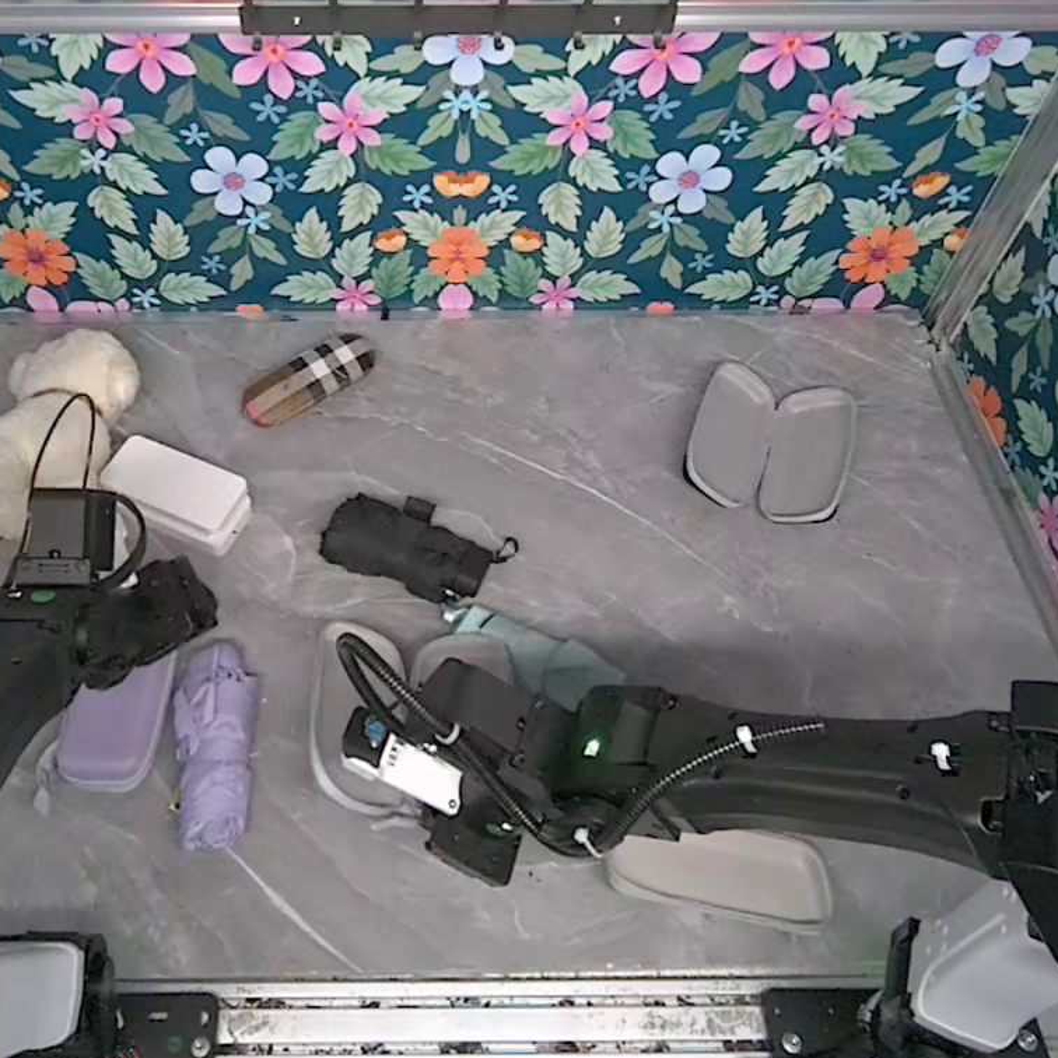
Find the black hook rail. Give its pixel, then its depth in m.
(336, 23), 0.942 m
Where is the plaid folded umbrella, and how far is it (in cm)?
(300, 381), 112.5 cm
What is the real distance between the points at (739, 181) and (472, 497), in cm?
45.3
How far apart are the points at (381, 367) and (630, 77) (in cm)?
41.1
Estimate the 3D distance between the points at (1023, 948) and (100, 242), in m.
1.05
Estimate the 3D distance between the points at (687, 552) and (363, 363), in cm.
40.4
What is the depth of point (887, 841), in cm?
49.4
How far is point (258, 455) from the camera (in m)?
1.10
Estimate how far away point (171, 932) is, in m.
0.81
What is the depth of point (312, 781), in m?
0.78
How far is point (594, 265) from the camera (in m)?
1.22
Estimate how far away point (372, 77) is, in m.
1.03
